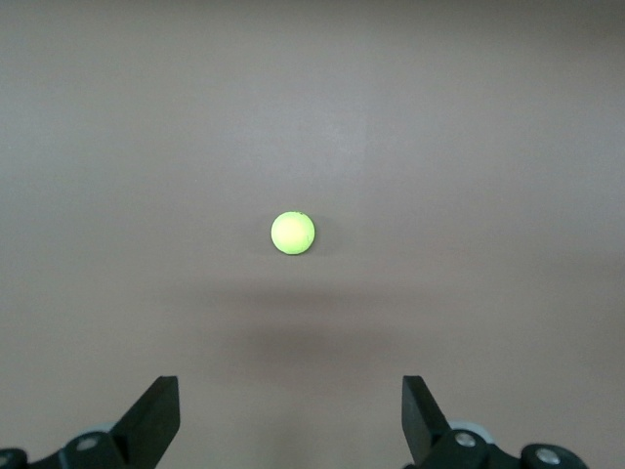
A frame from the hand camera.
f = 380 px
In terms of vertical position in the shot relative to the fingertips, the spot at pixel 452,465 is further down.
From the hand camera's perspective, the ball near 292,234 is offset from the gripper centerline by 3 centimetres up.
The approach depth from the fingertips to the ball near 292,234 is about 39 centimetres.
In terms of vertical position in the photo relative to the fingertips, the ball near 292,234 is further up.
